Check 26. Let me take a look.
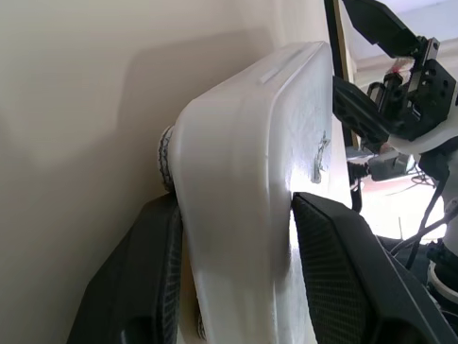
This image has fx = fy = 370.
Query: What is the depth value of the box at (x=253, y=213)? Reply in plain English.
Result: The camera is separated from the box at (x=253, y=213) by 8.3 centimetres.
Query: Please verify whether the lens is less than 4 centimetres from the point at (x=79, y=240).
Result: No
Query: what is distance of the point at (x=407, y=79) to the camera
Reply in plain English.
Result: The camera sees the point at (x=407, y=79) at a depth of 27.6 centimetres.
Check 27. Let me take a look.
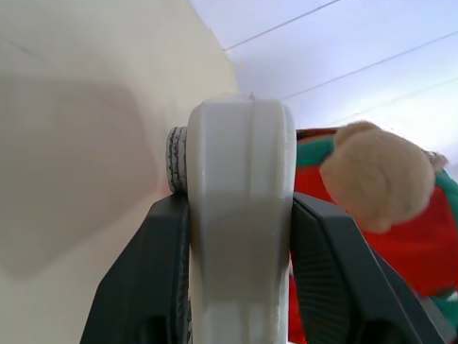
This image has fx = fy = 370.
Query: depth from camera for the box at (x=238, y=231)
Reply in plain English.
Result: Along the camera's viewing axis, the box at (x=238, y=231) is 9.1 centimetres out.
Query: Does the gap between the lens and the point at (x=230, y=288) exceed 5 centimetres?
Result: Yes
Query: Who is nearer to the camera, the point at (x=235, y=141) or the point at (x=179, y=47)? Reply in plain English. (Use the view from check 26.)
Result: Comparing the point at (x=235, y=141) with the point at (x=179, y=47), the nearer to the camera is the point at (x=235, y=141).
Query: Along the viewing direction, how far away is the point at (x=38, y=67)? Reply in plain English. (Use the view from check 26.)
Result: Looking through the camera, the point at (x=38, y=67) is about 7.1 centimetres away.
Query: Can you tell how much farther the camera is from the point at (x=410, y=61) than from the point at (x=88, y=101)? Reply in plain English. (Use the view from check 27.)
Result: Behind the point at (x=88, y=101), at a greater camera distance, sits the point at (x=410, y=61), by 61.0 centimetres.
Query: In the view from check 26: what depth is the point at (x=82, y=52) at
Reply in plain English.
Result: Looking through the camera, the point at (x=82, y=52) is about 8.0 centimetres away.
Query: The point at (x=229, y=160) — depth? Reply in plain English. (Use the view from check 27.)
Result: Looking through the camera, the point at (x=229, y=160) is about 8.8 centimetres away.
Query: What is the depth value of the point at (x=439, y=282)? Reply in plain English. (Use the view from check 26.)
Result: The distance between the lens and the point at (x=439, y=282) is 35.9 centimetres.
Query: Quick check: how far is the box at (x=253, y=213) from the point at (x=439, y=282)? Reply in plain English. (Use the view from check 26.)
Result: The real-world distance between the box at (x=253, y=213) and the point at (x=439, y=282) is approximately 35.0 centimetres.
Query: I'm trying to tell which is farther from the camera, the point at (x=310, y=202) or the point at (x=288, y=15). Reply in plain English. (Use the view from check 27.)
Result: Of the point at (x=310, y=202) and the point at (x=288, y=15), the one with the larger depth is the point at (x=288, y=15).
